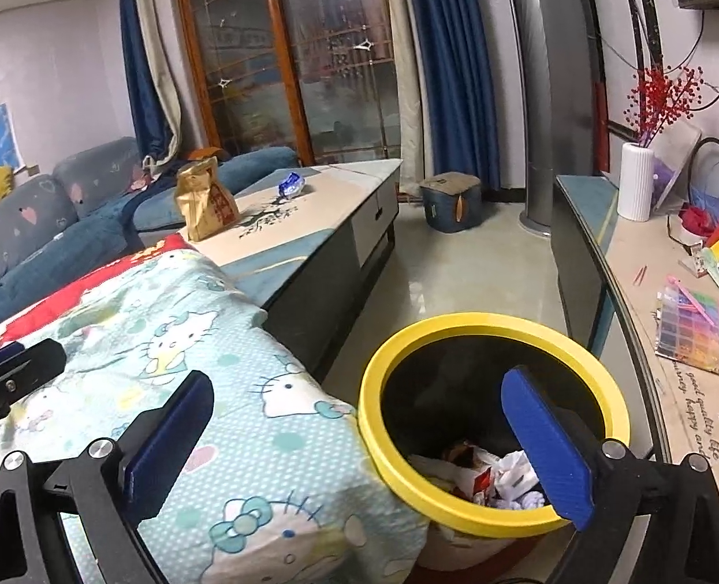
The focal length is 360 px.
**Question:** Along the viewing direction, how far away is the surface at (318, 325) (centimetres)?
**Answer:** 98.5

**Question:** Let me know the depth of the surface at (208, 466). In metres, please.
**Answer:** 0.231

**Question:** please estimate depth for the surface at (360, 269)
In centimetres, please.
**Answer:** 128.8

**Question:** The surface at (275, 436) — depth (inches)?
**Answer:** 10.0

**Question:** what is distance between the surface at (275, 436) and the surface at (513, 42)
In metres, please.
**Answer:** 2.128

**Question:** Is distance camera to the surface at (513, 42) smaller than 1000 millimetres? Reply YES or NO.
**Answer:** NO

